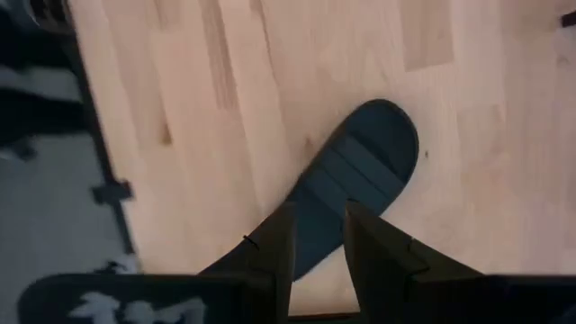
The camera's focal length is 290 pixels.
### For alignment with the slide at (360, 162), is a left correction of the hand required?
Nope.

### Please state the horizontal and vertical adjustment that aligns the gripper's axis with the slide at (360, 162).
Right by 6.1 centimetres, down by 4.7 centimetres.

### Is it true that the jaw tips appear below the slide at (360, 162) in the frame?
Yep.

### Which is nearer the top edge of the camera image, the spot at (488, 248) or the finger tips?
The finger tips.

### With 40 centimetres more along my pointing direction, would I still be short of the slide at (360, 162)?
Nope.

